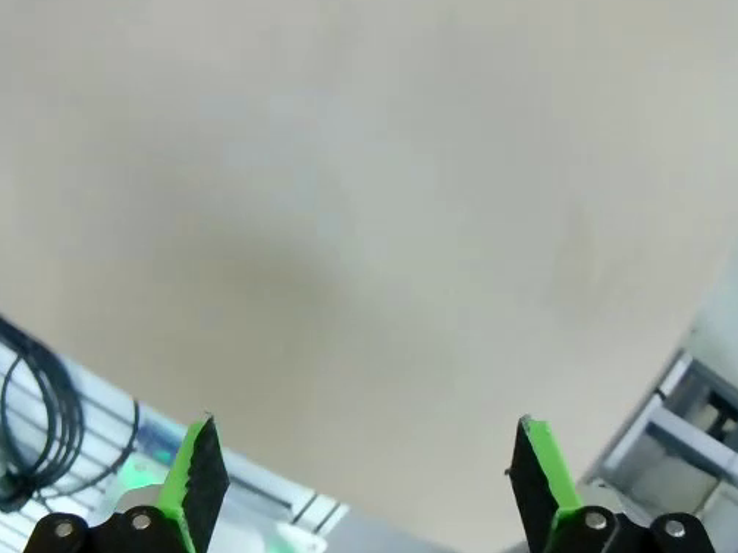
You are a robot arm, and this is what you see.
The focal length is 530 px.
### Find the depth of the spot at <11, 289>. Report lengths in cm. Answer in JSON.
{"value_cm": 27.1}

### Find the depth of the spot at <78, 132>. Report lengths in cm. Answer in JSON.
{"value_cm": 26.3}

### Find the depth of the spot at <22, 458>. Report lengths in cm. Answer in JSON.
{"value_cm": 43.3}

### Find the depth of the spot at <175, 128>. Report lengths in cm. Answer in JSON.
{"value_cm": 28.0}

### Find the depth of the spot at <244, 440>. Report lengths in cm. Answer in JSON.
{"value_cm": 34.1}

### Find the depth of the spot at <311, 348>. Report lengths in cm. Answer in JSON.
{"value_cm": 33.9}

